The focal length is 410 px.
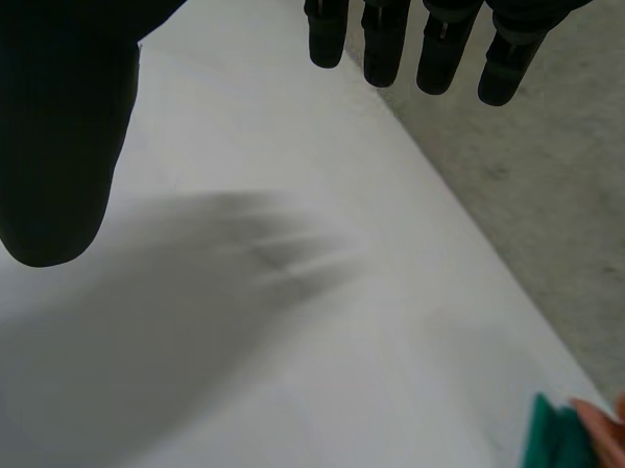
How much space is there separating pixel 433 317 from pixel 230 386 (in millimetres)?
216

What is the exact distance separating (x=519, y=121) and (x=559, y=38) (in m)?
0.120

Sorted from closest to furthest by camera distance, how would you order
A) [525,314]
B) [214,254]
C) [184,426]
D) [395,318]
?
[184,426], [214,254], [395,318], [525,314]

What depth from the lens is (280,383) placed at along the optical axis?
19.3cm

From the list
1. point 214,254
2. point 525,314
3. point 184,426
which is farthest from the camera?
point 525,314

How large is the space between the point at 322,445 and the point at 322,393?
0.083ft

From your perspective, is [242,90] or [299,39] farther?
[299,39]

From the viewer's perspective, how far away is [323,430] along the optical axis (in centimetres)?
19.5

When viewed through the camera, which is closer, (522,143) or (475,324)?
(475,324)

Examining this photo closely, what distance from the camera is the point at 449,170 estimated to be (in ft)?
2.208

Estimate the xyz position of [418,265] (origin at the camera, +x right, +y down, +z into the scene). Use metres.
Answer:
(0.099, 0.029, 0.385)

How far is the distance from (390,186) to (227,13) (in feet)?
0.833

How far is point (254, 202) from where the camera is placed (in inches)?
10.34

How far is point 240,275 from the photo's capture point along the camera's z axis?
0.217 m

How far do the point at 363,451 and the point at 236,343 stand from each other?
0.085 metres

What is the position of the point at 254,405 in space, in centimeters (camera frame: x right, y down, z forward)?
(-2.5, 7.4, 17.7)

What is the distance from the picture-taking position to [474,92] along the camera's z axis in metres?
0.638

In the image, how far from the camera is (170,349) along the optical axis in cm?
16.6

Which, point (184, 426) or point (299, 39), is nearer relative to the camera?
point (184, 426)

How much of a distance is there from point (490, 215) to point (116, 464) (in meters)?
0.627

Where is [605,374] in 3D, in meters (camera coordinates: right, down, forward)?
(0.415, 0.200, 0.585)

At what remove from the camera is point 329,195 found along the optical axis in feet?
1.111

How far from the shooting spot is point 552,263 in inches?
23.84
